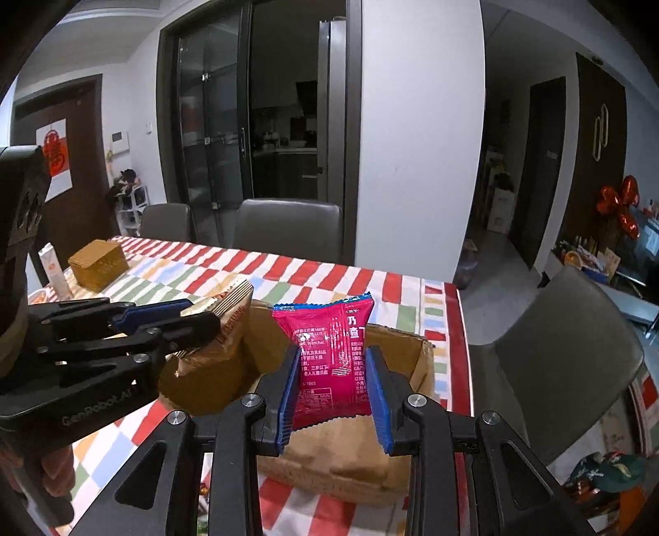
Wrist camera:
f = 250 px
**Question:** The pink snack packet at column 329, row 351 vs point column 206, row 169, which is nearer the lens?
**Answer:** the pink snack packet at column 329, row 351

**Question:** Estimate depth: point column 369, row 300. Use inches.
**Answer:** 5 inches

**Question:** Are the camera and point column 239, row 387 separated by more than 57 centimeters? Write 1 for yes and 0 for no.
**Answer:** 0

